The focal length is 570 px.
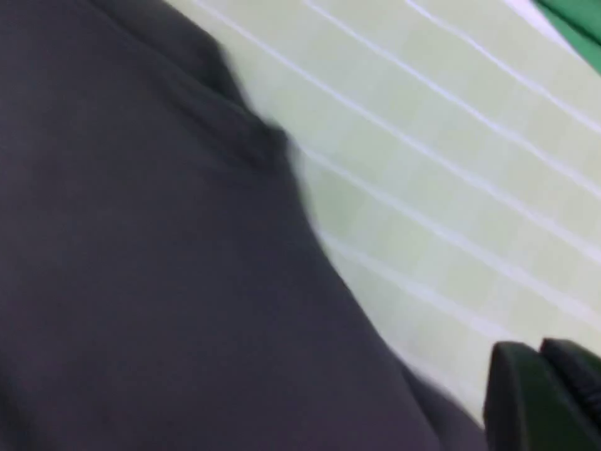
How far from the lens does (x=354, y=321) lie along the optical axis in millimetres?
296

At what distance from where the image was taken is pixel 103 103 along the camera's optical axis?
279 millimetres

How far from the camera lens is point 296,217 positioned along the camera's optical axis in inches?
11.75

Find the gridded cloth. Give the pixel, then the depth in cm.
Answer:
(479, 188), 32.3 cm

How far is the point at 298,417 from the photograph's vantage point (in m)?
0.281

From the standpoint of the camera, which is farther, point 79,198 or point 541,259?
point 541,259

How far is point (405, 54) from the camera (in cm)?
32.3

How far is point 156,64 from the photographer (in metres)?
0.289

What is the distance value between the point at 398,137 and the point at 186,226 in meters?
0.126

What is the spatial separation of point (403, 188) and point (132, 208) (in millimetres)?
143

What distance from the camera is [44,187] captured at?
268mm

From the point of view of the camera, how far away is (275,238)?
0.962 ft

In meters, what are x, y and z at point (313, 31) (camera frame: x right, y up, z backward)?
(0.007, 0.105, -0.312)

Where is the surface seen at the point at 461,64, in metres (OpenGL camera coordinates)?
(0.094, 0.094, -0.330)

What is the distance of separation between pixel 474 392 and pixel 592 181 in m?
0.148

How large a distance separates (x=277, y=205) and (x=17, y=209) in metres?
0.120

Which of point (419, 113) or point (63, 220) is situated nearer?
point (63, 220)
